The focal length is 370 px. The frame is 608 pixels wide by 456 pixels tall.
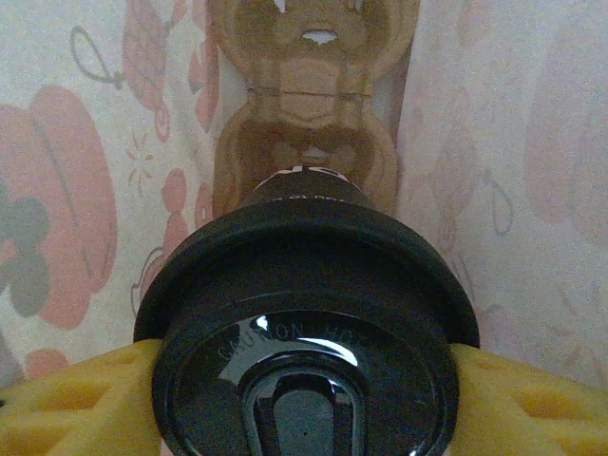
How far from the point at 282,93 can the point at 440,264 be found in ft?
0.477

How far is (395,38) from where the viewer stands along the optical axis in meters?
0.189

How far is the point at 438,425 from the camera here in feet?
0.259

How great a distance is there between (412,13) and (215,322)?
183 millimetres

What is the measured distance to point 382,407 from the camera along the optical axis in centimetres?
7.7

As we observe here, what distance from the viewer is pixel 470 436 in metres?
0.077

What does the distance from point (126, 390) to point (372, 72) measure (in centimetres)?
18.2

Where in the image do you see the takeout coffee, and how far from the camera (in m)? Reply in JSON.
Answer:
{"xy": [304, 286], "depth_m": 0.070}

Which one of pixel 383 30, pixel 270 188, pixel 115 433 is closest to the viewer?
pixel 115 433

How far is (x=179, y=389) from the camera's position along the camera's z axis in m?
0.076

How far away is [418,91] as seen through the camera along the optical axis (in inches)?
7.39

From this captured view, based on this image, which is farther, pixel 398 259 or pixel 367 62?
pixel 367 62

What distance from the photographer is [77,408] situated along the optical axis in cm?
6.9

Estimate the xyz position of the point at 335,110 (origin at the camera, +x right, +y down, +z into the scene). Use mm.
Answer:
(18, -64, 203)

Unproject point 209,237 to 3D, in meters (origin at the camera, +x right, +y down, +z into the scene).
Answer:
(-0.020, 0.002, 0.081)

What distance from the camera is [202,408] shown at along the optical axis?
0.259 feet

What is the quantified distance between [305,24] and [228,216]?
14.7cm

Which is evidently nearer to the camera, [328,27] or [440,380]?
[440,380]
